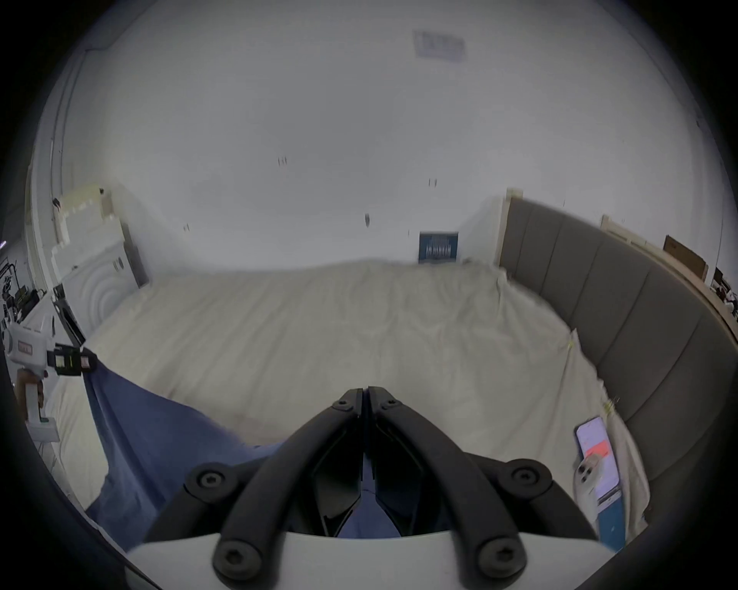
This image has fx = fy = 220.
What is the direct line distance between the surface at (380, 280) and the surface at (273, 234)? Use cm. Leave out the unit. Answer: 54.7
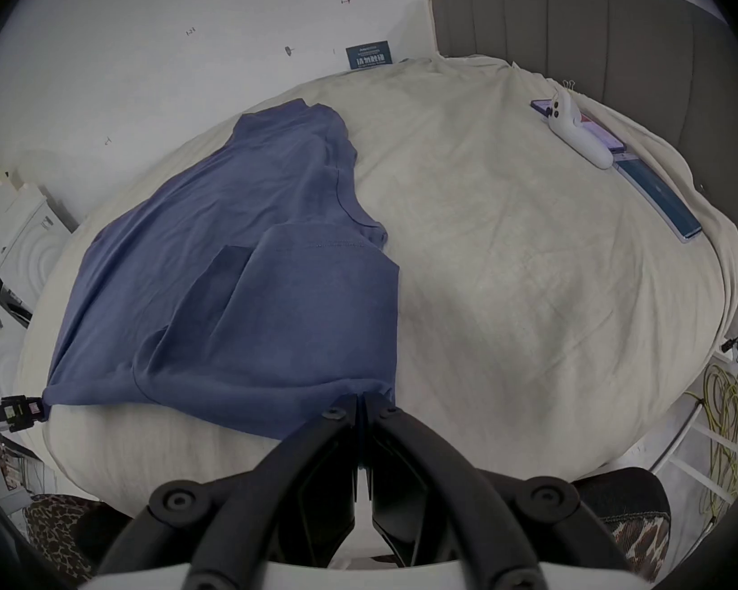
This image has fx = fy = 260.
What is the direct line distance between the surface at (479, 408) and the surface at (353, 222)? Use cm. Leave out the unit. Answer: 16.2
